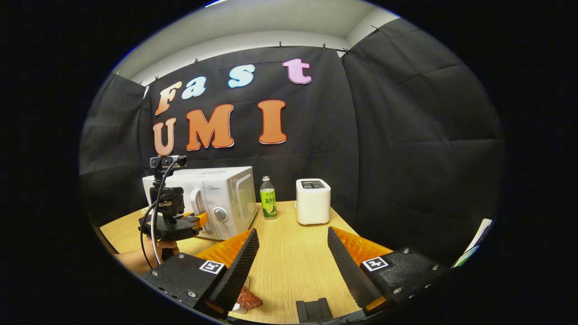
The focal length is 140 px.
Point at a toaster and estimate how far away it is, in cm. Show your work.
Location: (312, 201)
Edge pixels: (295, 201), (330, 201)
Size in pixels = 330 − 295 = 35 px
Actual size ≈ 12.0 cm
Depth = focal length × actual size ÷ size in pixels = 140 × 12.0 ÷ 35 = 48.0 cm
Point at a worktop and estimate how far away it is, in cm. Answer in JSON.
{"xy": [293, 252], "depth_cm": 33.6}
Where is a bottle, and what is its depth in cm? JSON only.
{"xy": [268, 204], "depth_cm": 55.6}
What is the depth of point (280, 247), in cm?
36.6
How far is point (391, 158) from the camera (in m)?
0.608
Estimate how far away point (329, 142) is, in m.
0.834
